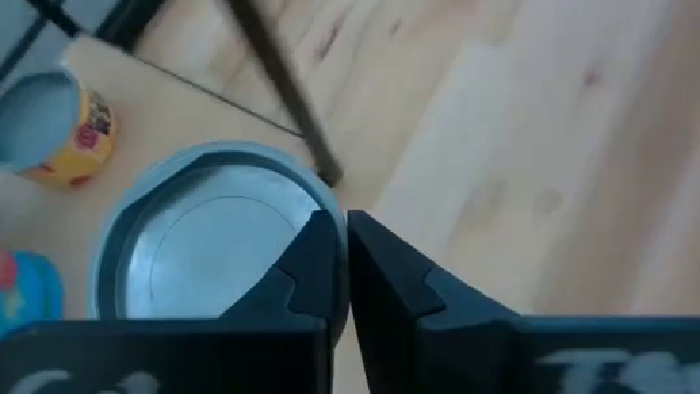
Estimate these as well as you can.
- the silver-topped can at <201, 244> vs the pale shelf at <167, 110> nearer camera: The silver-topped can
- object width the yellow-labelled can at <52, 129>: 0.072 meters
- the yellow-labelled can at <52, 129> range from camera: 0.244 meters
